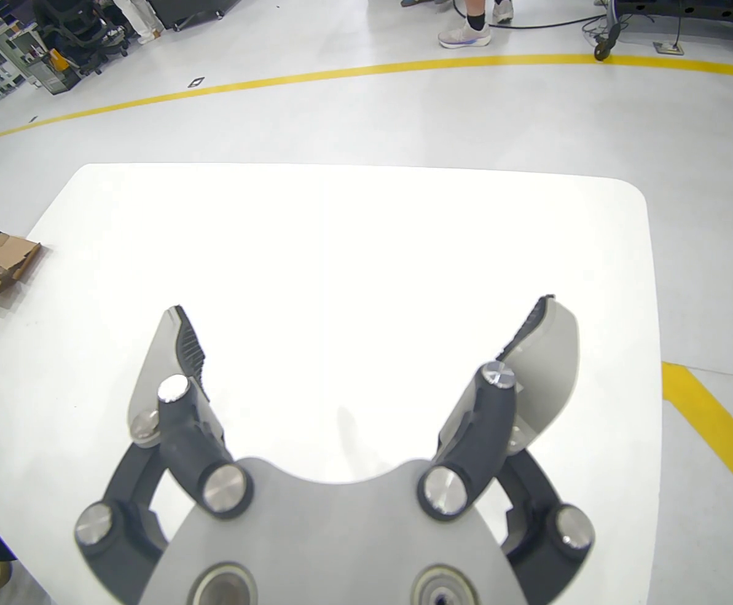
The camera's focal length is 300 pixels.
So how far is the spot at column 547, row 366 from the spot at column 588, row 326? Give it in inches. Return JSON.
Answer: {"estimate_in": 9.1}
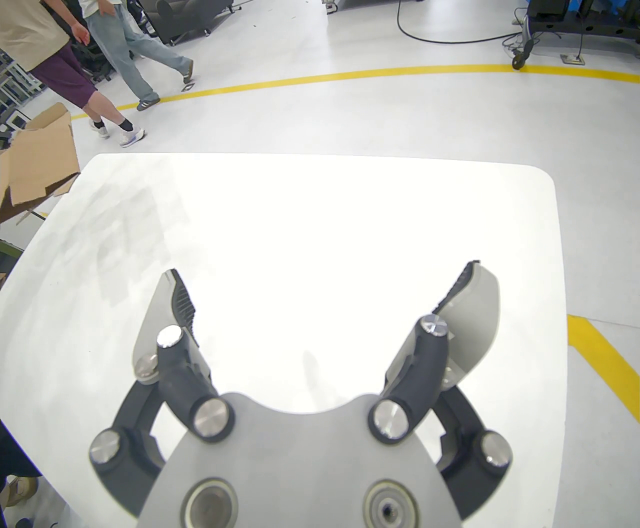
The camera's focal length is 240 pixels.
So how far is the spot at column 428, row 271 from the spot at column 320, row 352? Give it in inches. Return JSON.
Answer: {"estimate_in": 6.2}
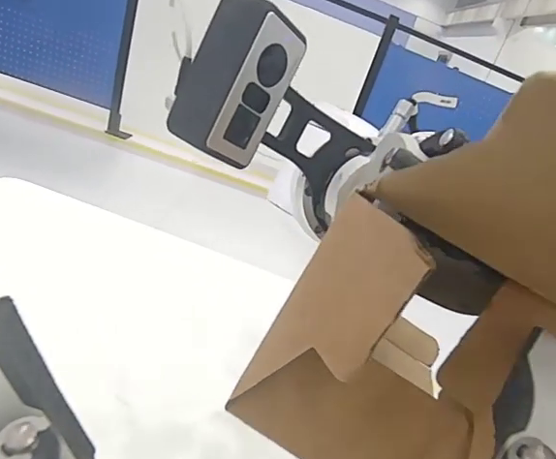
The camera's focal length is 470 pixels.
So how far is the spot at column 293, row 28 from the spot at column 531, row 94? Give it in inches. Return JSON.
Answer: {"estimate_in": 5.5}
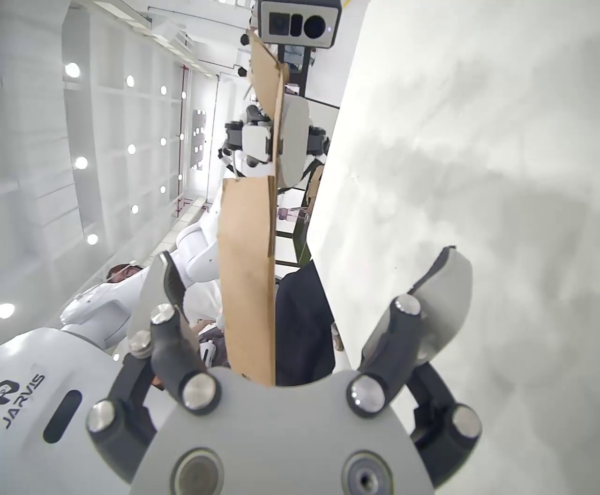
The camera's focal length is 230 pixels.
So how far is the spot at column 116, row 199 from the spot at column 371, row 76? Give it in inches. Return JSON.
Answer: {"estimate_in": 248.2}
